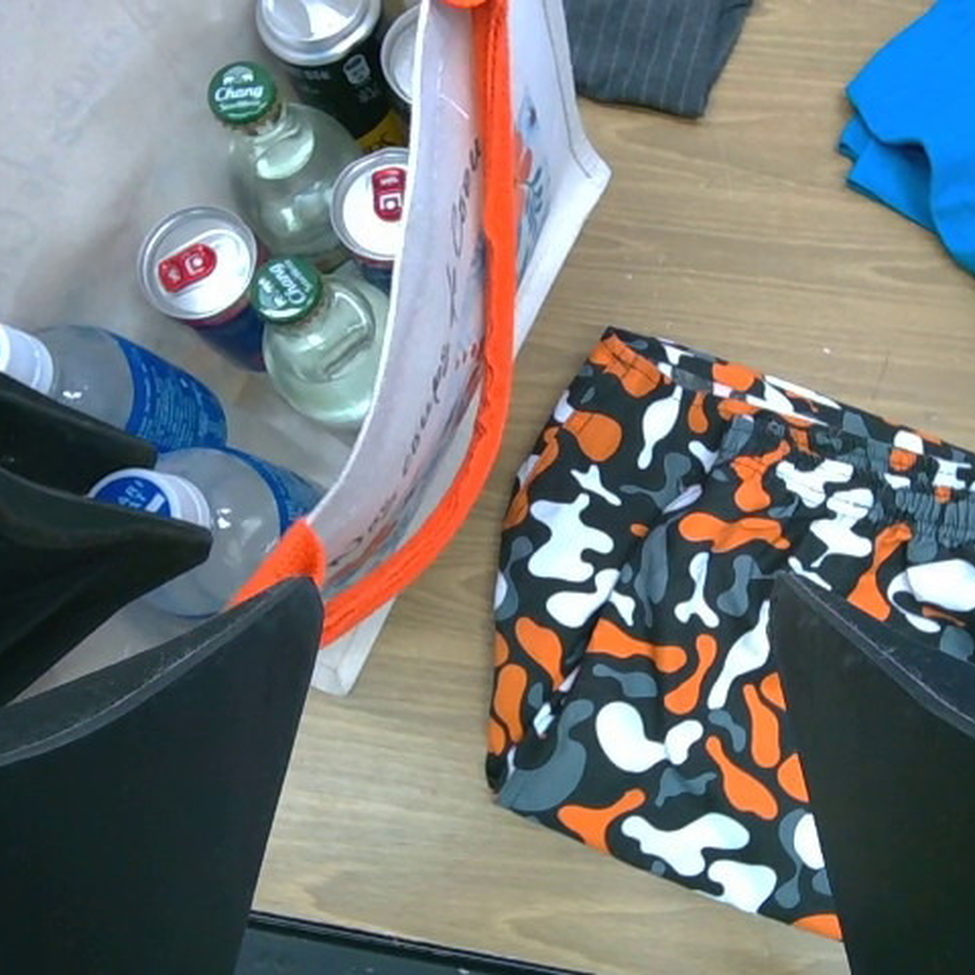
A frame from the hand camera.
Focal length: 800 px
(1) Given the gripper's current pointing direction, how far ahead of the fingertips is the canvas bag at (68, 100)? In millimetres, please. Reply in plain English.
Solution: The canvas bag at (68, 100) lies ahead of the gripper tips, along the gripper axis, by 226 mm.
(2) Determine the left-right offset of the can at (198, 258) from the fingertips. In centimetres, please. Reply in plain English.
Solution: The side offset from the fingertips to the can at (198, 258) works out to 15.0 cm to the left.
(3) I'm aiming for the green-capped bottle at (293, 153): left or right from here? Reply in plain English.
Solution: Compared with the jaws, the green-capped bottle at (293, 153) is off to the left.
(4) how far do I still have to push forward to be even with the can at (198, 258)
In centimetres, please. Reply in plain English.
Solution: The fingertips would come level with the can at (198, 258) after a forward move of 21.1 cm.
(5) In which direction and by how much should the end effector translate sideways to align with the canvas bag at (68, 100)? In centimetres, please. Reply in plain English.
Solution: Measured sideways from the fingers, the position of the canvas bag at (68, 100) is 18.3 cm to the left.
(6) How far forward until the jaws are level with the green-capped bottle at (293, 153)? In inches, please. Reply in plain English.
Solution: Ignoring sideways offset, the green-capped bottle at (293, 153) is ahead of the fingertips along the tool axis by 9.7 in.
